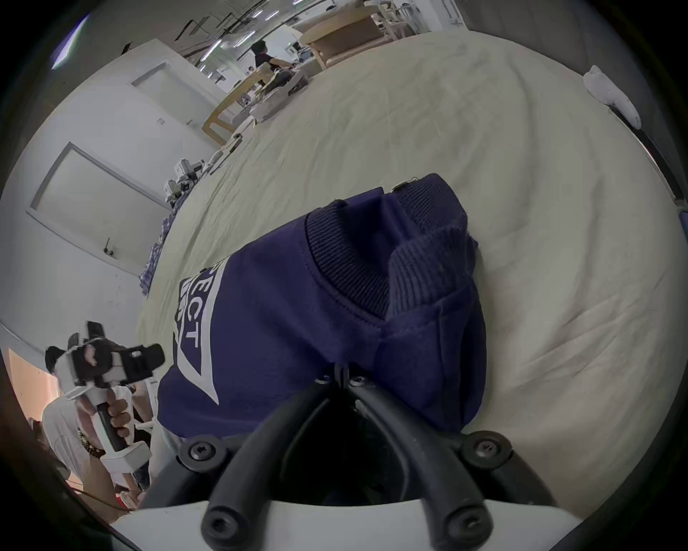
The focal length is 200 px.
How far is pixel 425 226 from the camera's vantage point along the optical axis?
0.283 feet

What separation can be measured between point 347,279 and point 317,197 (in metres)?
0.123

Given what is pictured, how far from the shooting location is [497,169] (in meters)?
0.102

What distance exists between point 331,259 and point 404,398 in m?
0.067

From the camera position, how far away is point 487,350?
79mm

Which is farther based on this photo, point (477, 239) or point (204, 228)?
point (204, 228)

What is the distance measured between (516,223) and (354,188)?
0.125 m

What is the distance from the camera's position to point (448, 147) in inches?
5.03

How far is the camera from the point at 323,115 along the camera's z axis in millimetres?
265

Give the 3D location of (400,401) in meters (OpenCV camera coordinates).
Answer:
(0.022, 0.048, 0.067)

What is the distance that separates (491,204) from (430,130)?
98 mm

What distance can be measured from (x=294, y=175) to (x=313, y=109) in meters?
0.216

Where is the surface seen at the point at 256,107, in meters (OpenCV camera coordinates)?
(-0.280, -0.536, 0.464)

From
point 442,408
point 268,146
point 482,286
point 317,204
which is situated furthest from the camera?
point 268,146

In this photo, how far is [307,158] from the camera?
224 millimetres

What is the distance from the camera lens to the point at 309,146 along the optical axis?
237 mm

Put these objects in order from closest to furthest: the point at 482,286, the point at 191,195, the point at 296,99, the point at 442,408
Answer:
the point at 442,408 → the point at 482,286 → the point at 296,99 → the point at 191,195

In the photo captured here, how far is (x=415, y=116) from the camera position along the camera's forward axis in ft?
0.525

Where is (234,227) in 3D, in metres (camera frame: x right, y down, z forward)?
(-0.158, -0.069, 0.262)

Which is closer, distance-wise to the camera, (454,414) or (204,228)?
(454,414)

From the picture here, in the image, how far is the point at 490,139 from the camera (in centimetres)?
11.0

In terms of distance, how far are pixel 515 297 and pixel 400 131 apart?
174 mm
